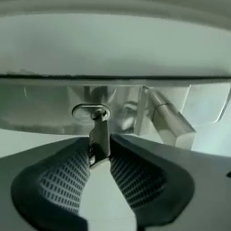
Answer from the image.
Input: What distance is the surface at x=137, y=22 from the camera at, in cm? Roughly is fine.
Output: 10 cm.
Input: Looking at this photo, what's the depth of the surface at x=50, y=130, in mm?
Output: 150 mm.
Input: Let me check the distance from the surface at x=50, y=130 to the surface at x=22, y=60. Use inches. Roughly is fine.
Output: 3 in.
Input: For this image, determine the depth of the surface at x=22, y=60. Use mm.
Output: 103 mm.
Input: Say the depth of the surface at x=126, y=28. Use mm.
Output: 105 mm.
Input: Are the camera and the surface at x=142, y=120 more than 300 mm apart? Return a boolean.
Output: False
